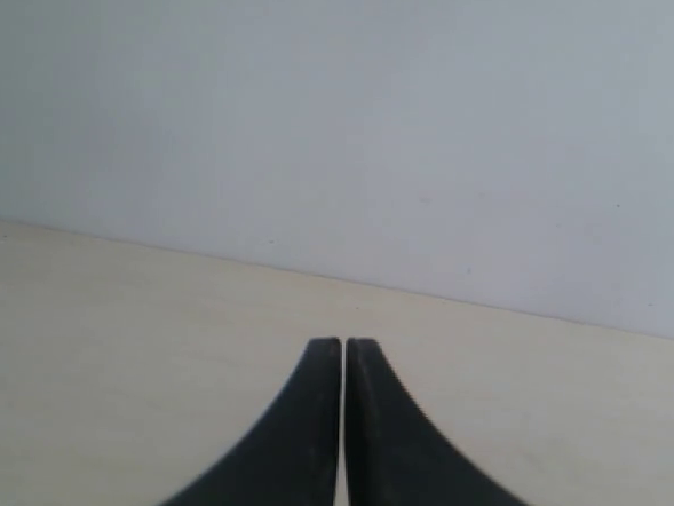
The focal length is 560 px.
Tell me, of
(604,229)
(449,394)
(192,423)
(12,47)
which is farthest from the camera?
(604,229)

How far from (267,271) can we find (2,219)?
1.056 feet

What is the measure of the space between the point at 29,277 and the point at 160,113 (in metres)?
0.216

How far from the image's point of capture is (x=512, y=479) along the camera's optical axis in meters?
0.451

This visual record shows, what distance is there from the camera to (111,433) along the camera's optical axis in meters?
0.415

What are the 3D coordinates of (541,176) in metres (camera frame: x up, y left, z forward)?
(0.087, -0.233, 0.638)

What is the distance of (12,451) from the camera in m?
0.384

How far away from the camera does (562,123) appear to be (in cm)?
60.6

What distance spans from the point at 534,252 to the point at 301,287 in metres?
0.287

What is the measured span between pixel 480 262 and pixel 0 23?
589mm

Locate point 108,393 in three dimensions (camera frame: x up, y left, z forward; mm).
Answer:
(-109, 179, 451)

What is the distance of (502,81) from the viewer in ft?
1.923

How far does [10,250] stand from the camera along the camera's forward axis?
62.3cm

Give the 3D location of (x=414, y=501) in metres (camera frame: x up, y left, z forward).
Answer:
(-0.028, -0.009, 0.064)

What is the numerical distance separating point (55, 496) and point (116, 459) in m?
0.043

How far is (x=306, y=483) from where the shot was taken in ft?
0.223

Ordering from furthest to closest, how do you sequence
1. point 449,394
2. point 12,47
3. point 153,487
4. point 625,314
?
1. point 625,314
2. point 12,47
3. point 449,394
4. point 153,487

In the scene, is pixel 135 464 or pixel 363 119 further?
pixel 363 119

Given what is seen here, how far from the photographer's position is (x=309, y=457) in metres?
0.075

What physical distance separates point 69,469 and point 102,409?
0.196 ft

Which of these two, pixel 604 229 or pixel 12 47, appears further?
pixel 604 229

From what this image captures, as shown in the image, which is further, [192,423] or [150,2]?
[150,2]

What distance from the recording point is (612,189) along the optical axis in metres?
0.642
